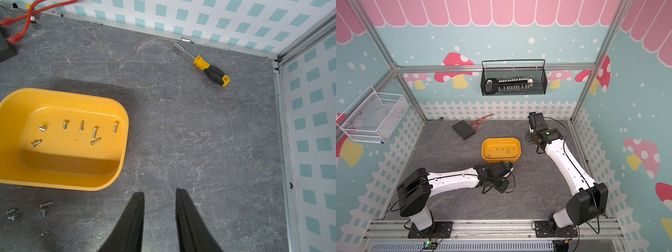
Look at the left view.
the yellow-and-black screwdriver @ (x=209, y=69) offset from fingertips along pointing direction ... 344 millimetres
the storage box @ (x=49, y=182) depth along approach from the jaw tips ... 120 millimetres
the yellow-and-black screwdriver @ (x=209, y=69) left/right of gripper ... right
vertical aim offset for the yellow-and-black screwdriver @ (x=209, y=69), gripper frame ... up 35 millimetres
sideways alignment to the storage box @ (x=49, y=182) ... left 205 millimetres
